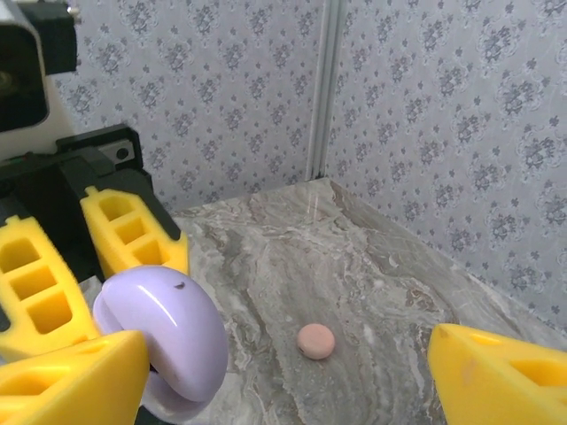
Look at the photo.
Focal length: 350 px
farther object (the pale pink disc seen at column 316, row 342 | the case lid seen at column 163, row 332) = the pale pink disc
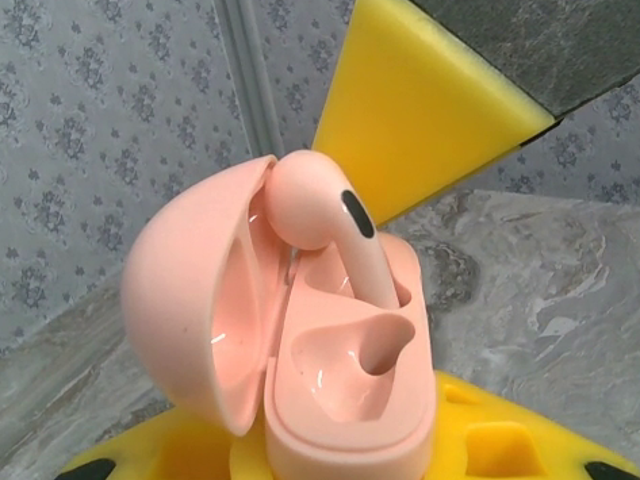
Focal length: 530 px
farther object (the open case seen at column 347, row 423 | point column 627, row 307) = point column 627, row 307
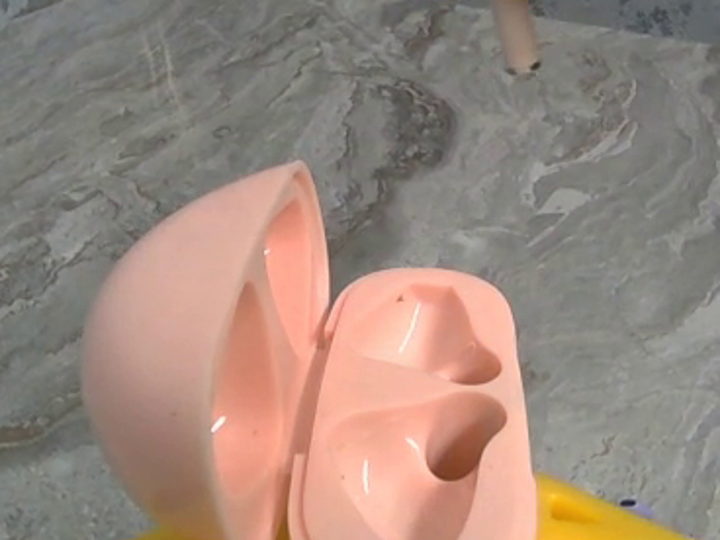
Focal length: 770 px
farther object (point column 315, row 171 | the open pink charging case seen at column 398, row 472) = point column 315, row 171
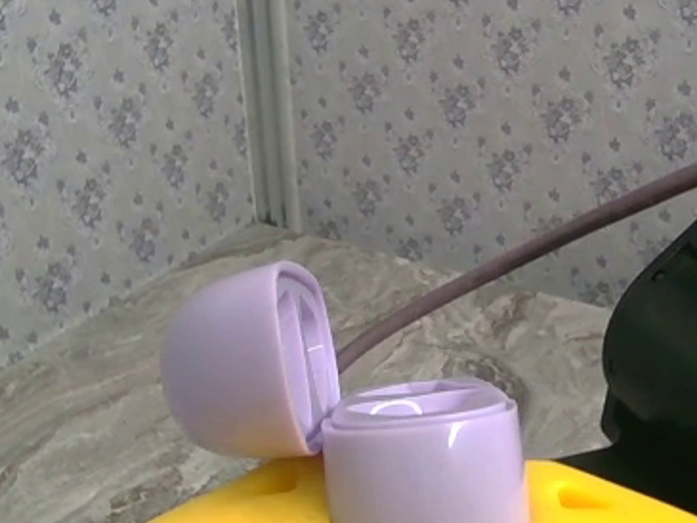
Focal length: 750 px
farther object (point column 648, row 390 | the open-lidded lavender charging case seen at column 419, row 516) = point column 648, row 390
